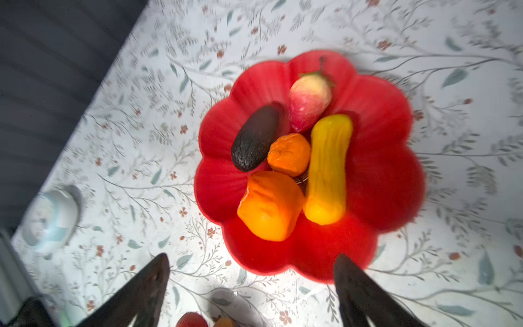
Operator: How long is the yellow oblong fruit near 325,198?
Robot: approximately 117 mm
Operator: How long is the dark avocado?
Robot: approximately 93 mm
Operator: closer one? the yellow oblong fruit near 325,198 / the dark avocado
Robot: the yellow oblong fruit
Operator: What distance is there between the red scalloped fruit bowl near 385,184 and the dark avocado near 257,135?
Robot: approximately 149 mm
